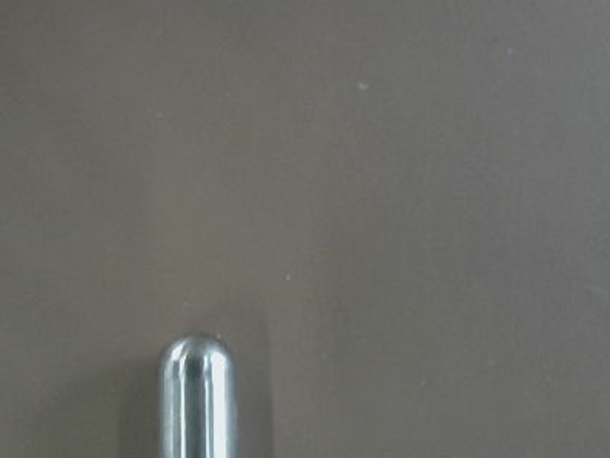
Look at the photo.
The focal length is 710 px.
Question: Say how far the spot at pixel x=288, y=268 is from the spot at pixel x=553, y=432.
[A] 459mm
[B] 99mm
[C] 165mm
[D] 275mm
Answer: B

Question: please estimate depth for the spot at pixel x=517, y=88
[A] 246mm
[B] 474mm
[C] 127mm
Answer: A

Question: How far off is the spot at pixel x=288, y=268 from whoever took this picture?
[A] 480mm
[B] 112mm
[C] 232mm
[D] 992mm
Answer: C

